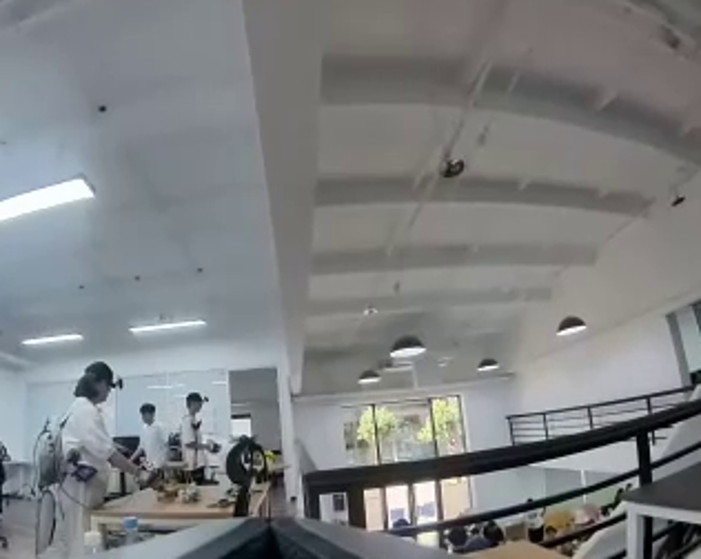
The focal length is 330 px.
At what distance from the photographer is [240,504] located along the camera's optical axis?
33.83 inches

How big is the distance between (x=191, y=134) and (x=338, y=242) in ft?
8.39

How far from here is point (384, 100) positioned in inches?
104.44

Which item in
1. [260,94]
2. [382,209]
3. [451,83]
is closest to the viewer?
[260,94]

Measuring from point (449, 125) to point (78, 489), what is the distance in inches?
167.41

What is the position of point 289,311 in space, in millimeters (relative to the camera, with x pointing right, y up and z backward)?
(-498, -259, -2752)

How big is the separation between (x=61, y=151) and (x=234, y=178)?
1.70 m

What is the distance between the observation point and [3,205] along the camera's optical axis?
1634mm

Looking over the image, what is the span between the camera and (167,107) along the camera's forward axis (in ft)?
7.98

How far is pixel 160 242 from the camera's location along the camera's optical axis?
393.2 centimetres

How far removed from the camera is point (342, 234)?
4.68m

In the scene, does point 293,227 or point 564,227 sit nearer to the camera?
point 293,227

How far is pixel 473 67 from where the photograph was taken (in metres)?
2.64

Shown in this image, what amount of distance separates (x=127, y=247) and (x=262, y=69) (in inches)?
153.27

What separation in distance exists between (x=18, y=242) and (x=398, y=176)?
185.85 inches

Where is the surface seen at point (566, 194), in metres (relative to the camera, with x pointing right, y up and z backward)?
(2.957, 1.239, -4.497)

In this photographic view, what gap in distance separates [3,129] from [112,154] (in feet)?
3.32

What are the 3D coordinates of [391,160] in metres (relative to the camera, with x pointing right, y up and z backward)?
(0.451, 1.256, -3.668)

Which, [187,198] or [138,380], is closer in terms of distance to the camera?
[187,198]

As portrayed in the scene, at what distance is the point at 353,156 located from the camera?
3.50 m

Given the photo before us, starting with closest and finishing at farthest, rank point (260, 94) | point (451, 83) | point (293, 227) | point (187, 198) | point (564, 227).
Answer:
point (260, 94) → point (293, 227) → point (451, 83) → point (187, 198) → point (564, 227)

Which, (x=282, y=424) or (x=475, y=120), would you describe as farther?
(x=282, y=424)

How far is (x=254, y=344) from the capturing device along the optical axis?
5735mm
